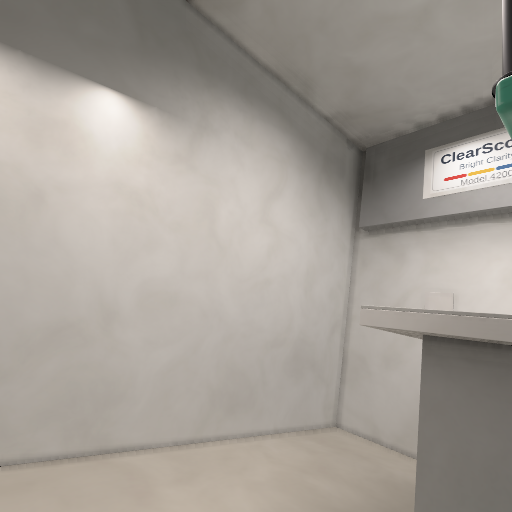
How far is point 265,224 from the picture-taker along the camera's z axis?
2.159 meters

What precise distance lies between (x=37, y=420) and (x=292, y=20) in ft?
7.759

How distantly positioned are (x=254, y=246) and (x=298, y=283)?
0.482 meters

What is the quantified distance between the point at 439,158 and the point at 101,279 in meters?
2.360

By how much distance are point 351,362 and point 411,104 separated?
199.7 cm

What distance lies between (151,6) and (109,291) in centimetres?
150.9

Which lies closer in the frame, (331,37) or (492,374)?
(492,374)

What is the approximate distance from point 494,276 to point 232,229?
164.6 cm

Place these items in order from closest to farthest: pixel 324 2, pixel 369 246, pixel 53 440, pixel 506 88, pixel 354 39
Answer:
pixel 506 88 → pixel 53 440 → pixel 324 2 → pixel 354 39 → pixel 369 246

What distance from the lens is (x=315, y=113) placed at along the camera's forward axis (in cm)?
258.7

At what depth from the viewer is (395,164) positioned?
2614 millimetres

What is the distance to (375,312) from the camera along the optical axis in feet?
3.687

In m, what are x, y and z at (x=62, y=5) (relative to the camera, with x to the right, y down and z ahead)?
(-0.859, -1.112, 1.434)

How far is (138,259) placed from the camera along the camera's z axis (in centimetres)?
158.9

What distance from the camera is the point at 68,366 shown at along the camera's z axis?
4.487 ft

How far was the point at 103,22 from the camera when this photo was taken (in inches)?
60.86

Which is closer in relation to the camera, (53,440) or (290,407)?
(53,440)

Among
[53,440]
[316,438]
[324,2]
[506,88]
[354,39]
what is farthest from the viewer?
[316,438]

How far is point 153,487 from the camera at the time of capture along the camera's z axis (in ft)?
4.053

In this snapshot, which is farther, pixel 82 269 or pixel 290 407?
pixel 290 407

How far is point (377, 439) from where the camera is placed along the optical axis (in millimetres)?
2264

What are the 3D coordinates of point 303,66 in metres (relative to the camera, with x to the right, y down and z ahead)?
(0.321, -1.279, 2.179)

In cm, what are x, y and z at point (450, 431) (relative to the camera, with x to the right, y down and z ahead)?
(58.7, 52.9, 97.4)
